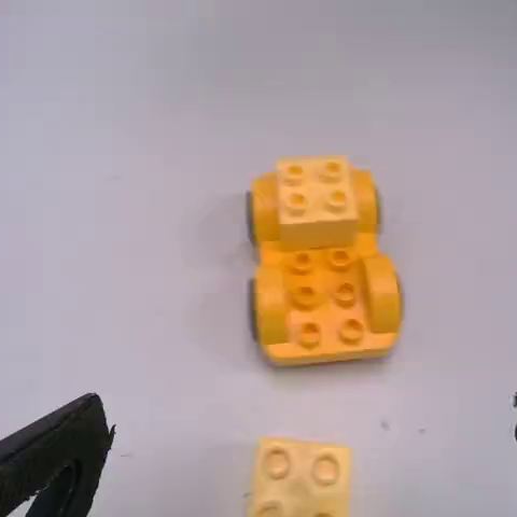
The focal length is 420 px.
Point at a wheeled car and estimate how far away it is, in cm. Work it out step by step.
Position in the image: (323, 260)
Opposite edges: (314, 157), (332, 361)
Size in the image = sqrt((332 - 314)**2 + (361 - 157)**2) = 205 px
Physical size ~ 8.8 cm
Depth = focal length * physical size / size in the image = 420 * 8.8 / 205 = 18.0 cm
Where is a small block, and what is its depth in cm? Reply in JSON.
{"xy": [302, 479], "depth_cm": 13.2}
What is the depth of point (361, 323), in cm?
16.3
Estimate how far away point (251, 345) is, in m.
0.183
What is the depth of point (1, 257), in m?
0.208
